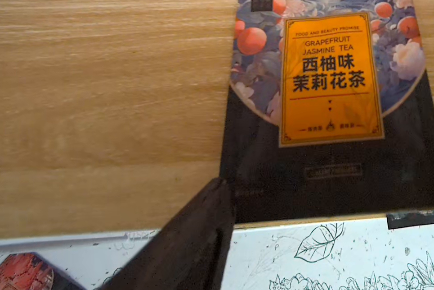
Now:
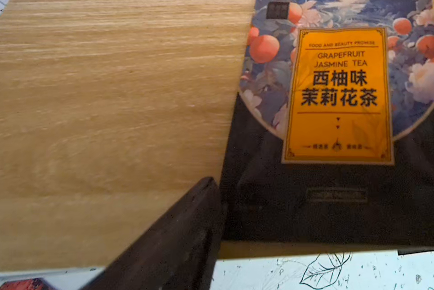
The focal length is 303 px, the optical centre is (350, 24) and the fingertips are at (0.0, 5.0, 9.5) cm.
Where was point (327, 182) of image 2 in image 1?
[324, 160]
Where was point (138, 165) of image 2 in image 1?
[145, 140]
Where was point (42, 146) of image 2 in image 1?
[50, 122]
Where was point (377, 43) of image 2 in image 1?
[361, 27]
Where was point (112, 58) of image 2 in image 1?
[114, 39]
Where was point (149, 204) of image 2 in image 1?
[157, 176]
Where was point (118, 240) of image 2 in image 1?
[130, 207]
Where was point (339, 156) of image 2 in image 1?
[334, 136]
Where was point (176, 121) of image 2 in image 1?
[179, 98]
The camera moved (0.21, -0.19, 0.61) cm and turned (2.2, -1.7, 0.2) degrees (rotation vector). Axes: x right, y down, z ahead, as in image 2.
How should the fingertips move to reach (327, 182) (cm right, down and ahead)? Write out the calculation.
In image 1: (324, 160)
Lens distortion: small
Without the rotation = (324, 160) rotated by (-2.2, 1.7, -0.2) degrees = (333, 174)
Shift in y = 174 - 182 = -8 px, too small to triangulate
Estimated depth ≈ 10.0 cm
Right of the camera ≈ -0.7 cm
Down from the camera ≈ 4.9 cm
From the fingertips = (right, down, depth) - fingertips = (-0.7, 4.9, 10.0) - (0.0, 5.0, 9.5) = (-0.7, -0.1, 0.5) cm
Would closing now pinch that exact spot? yes
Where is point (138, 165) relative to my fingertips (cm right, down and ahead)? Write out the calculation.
In image 1: (145, 140)
Lens distortion: small
Without the rotation = (145, 140) rotated by (-2.2, 1.7, -0.2) degrees = (155, 152)
Shift in x = 155 - 138 = 17 px
Pixels from centre = 155 - 350 = -195 px
Depth = (focal length × move right - pixels from centre × move ahead) / shift = (303 × 0.21 - (-195) × 0.61) / 17 = (63.63 - (-118.95)) / 17 = 182.58 / 17 = 10.7 cm
Right of the camera ≈ -7.5 cm
Down from the camera ≈ 4.7 cm
From the fingertips = (right, down, depth) - fingertips = (-7.5, 4.7, 10.7) - (0.0, 5.0, 9.5) = (-7.5, -0.3, 1.2) cm
Would closing now pinch that exact spot? no
